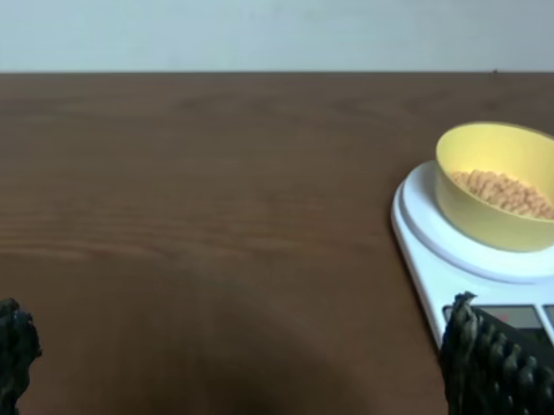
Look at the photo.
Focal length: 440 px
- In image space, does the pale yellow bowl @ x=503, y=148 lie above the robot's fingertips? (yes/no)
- yes
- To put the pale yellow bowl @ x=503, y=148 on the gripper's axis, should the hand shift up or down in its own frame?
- down
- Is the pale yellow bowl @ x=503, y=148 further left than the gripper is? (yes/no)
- no
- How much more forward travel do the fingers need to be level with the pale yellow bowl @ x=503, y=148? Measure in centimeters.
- about 27.6cm
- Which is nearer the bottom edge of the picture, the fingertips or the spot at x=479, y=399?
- the spot at x=479, y=399
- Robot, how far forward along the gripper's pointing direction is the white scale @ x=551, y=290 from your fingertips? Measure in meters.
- about 0.177m
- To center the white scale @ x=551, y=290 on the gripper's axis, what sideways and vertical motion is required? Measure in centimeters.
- right 22.6cm, down 14.0cm
